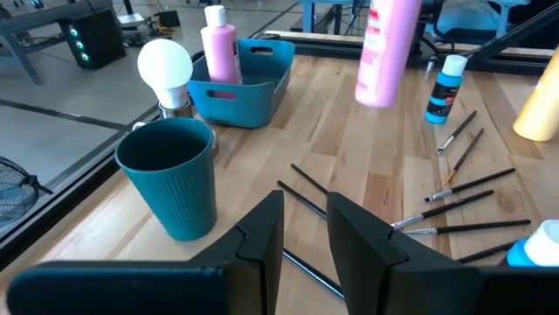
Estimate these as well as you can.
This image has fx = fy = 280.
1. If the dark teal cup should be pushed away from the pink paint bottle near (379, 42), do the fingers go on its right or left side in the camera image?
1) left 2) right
2
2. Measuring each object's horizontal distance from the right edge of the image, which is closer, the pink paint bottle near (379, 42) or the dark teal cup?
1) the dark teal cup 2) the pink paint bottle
2
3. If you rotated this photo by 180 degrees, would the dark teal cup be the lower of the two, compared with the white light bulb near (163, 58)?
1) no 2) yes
1
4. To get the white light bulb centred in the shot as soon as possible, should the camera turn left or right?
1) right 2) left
2
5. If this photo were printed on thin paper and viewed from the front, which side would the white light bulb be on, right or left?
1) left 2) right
1
